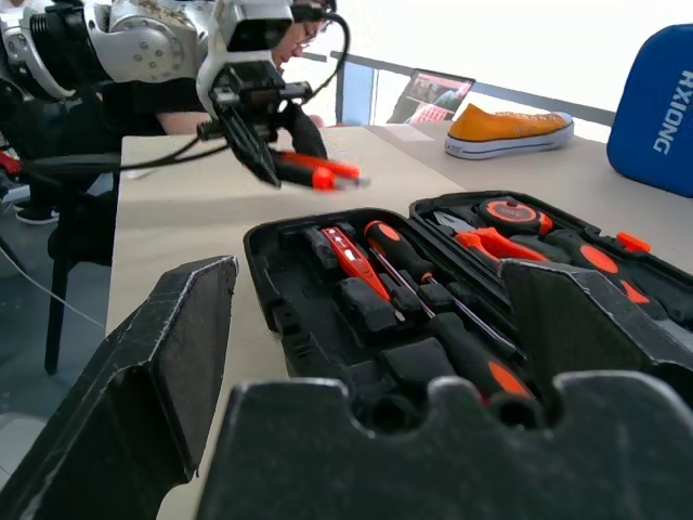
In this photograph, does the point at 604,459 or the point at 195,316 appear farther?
the point at 195,316

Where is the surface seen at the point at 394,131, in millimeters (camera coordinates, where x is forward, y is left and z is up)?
(782, -100, 228)

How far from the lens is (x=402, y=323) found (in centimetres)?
27.8

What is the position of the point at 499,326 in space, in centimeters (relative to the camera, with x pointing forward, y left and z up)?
(27.7, -10.5, -4.7)

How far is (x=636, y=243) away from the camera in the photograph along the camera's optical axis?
1.200 feet

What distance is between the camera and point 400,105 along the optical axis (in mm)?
1290

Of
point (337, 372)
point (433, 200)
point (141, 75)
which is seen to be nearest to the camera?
point (337, 372)

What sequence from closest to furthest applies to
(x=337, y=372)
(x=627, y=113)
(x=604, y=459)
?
(x=604, y=459)
(x=337, y=372)
(x=627, y=113)

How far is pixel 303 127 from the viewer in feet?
1.156

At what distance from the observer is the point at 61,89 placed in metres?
0.330

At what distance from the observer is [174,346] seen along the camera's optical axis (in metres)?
0.063

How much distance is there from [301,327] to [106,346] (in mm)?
188

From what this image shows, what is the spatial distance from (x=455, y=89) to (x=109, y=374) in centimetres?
114.2

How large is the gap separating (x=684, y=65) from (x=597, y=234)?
32.7 centimetres

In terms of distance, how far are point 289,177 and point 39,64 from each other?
204 millimetres

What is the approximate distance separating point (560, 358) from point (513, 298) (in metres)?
0.022

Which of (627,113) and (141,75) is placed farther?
(627,113)

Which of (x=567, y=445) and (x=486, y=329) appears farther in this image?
(x=486, y=329)

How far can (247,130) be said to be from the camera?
0.317 m

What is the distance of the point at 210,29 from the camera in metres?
0.305

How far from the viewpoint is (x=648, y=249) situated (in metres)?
0.363

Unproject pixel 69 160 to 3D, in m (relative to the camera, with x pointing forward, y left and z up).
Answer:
(0.894, 0.575, 0.200)

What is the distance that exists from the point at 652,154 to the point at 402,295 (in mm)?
494
